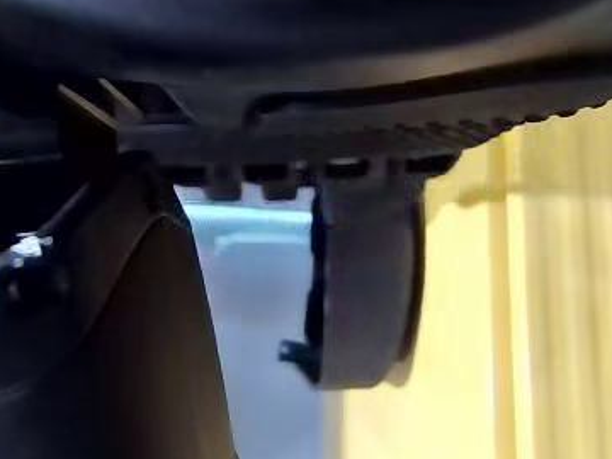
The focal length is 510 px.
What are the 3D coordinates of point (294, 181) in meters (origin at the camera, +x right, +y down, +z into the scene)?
(-0.002, -0.010, 0.108)

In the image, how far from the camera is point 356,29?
0.195 ft

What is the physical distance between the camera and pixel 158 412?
6.4 centimetres

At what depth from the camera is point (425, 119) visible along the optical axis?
3.04 inches

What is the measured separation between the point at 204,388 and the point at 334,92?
0.162 feet

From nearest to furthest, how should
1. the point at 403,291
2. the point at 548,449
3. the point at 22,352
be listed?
the point at 22,352 → the point at 548,449 → the point at 403,291

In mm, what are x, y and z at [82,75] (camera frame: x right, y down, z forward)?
(-27, -19, 60)

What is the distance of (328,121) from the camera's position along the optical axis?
0.245 feet

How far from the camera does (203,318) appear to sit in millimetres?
86

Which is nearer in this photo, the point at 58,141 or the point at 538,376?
the point at 58,141

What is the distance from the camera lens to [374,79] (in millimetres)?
64

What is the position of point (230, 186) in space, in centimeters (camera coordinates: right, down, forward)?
(-1.5, -0.8, 9.8)

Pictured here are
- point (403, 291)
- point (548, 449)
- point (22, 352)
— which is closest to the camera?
point (22, 352)

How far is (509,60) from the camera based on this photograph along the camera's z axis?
67 millimetres

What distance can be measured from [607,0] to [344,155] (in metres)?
0.039

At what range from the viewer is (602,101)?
79 mm

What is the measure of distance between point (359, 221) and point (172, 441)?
0.322 feet

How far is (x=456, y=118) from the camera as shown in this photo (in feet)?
0.256

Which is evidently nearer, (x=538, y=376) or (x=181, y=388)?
(x=181, y=388)

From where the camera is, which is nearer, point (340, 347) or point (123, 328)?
point (123, 328)

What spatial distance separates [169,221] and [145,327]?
0.020 m

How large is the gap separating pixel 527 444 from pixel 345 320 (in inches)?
2.50

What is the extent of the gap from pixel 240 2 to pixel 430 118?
34 mm
